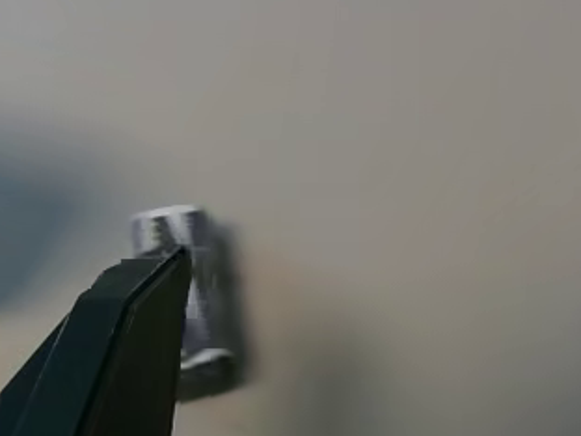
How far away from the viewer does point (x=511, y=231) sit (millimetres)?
About 173 mm

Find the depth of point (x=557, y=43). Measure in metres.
About 0.198 m

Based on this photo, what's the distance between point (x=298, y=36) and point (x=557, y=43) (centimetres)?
About 7.3 cm

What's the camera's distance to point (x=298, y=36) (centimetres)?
About 21.1 cm

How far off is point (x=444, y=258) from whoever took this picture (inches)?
About 6.8 in

